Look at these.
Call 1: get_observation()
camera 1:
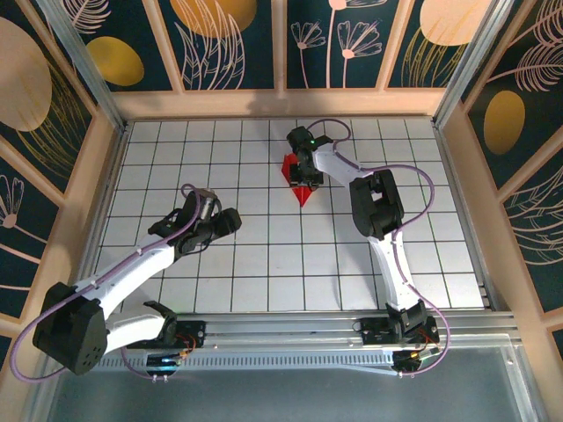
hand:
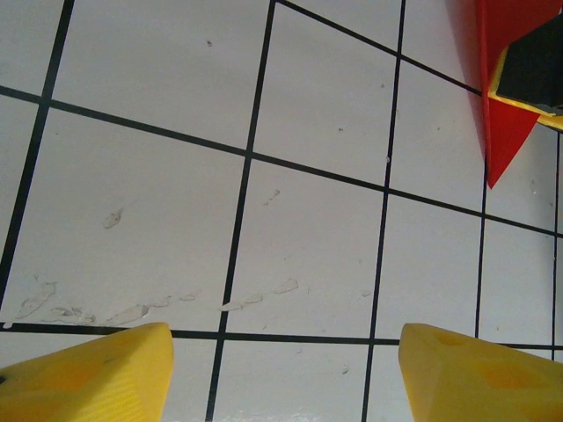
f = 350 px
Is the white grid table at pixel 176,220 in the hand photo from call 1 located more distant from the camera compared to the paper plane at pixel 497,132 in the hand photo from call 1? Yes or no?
no
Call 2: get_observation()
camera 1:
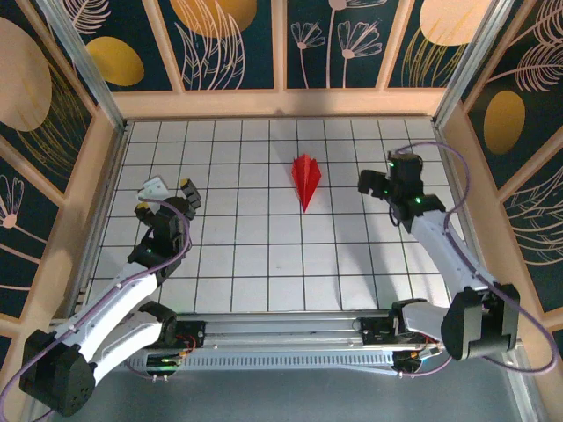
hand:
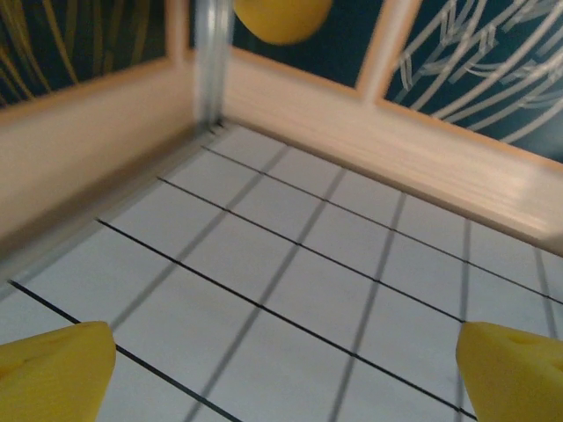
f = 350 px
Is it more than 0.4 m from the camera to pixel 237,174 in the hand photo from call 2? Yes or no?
yes
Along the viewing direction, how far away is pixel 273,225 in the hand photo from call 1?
0.200 m
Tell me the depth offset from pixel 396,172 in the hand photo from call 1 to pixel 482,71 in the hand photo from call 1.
0.042 m
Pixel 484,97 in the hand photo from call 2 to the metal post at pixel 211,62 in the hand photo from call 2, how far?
0.403 m
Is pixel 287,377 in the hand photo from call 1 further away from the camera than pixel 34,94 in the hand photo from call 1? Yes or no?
yes
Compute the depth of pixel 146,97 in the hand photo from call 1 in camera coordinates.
0.176 m
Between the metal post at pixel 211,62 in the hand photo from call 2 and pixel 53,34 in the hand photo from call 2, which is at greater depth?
the metal post at pixel 211,62 in the hand photo from call 2
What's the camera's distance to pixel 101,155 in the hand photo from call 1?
0.166 m
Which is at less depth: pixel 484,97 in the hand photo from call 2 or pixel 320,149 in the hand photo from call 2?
pixel 484,97 in the hand photo from call 2
